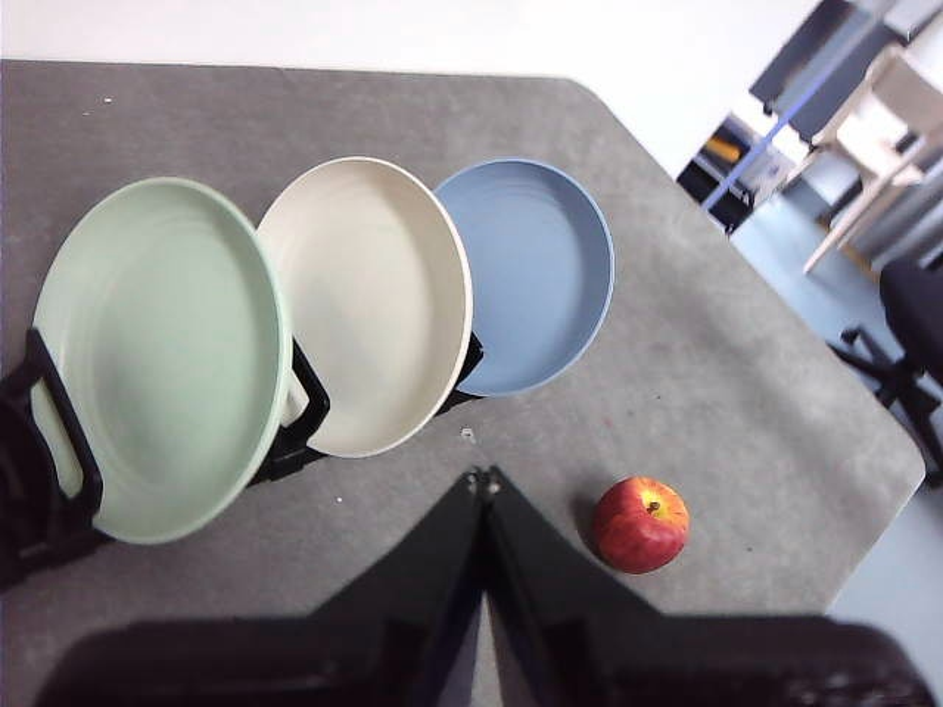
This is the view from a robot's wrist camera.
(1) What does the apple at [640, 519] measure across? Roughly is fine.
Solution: 8 centimeters
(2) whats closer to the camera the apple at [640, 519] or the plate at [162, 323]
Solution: That's the plate.
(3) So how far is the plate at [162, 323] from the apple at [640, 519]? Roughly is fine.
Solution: They're about 36 centimeters apart.
